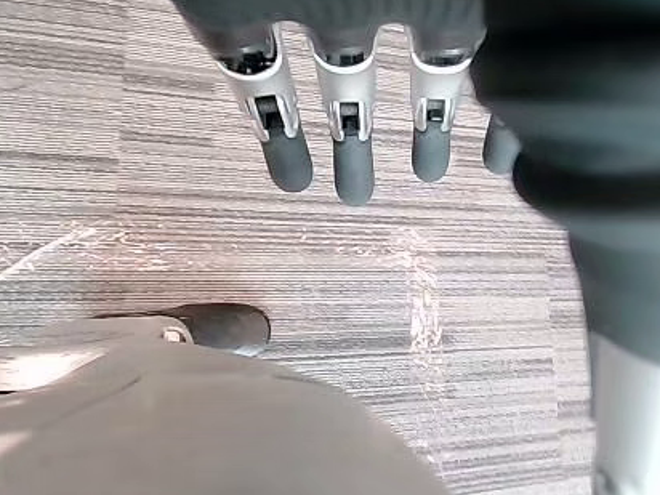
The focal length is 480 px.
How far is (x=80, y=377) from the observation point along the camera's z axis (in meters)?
0.173

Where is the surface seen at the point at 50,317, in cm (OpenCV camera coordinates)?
(-27.9, 7.1, 51.7)

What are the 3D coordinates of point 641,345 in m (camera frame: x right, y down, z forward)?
(0.047, 0.015, 0.068)

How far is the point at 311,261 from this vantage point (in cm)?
56.8

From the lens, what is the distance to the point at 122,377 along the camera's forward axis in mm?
168

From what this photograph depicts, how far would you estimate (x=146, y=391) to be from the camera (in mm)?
156

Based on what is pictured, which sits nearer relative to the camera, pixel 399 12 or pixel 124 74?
pixel 399 12

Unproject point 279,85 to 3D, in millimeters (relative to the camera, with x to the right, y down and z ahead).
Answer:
(-13, -44, 134)

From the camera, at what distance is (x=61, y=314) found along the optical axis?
0.517 meters

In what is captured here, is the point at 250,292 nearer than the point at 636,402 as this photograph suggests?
No

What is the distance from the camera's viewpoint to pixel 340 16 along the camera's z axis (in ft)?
0.259

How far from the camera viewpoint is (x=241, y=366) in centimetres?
17.8

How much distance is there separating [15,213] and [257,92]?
48.1cm

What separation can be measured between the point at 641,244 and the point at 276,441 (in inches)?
3.91

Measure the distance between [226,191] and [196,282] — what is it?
10.7 centimetres

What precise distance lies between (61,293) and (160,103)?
227 mm

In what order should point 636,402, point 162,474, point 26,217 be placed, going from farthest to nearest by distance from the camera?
1. point 26,217
2. point 162,474
3. point 636,402

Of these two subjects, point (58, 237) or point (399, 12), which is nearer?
point (399, 12)

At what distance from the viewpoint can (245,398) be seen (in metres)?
0.149

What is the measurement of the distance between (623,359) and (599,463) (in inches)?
0.77

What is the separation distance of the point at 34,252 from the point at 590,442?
0.700 m

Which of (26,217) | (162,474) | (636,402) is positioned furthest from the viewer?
(26,217)

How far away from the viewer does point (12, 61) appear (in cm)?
53.8
